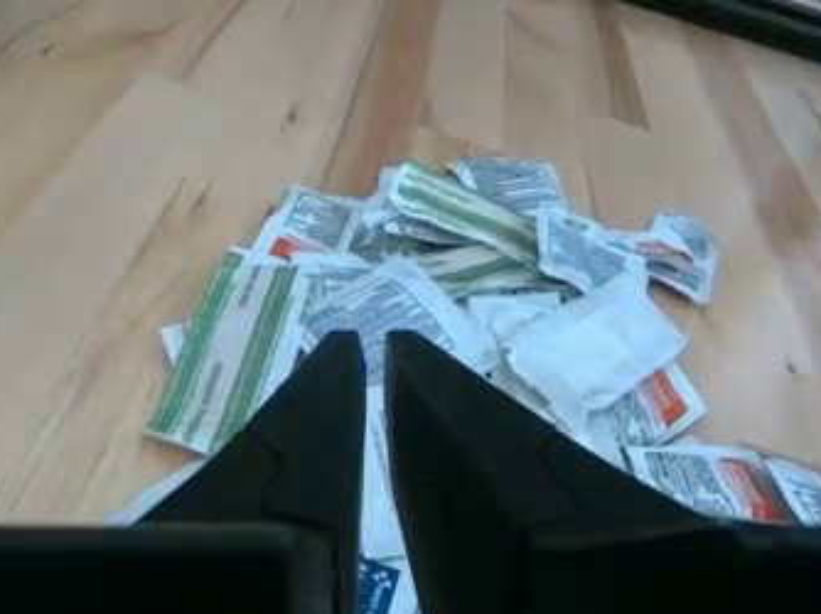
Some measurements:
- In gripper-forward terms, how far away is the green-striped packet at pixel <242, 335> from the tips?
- 126 millimetres
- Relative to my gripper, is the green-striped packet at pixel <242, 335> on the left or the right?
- left
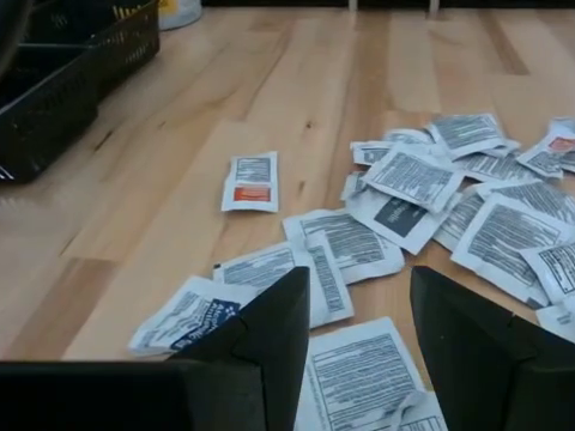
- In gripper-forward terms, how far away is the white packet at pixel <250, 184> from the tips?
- 138 millimetres
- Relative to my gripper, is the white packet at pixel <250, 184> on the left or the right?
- left
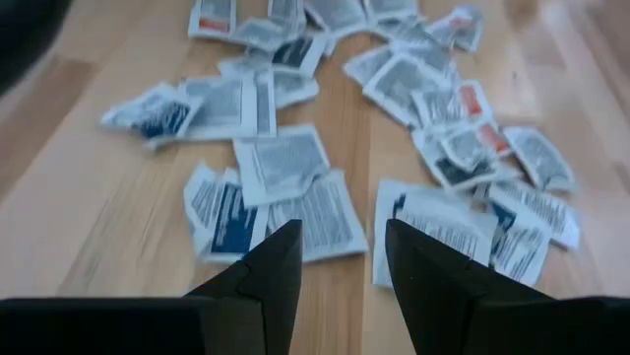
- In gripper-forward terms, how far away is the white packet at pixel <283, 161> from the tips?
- 75 millimetres
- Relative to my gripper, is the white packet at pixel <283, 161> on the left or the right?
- left
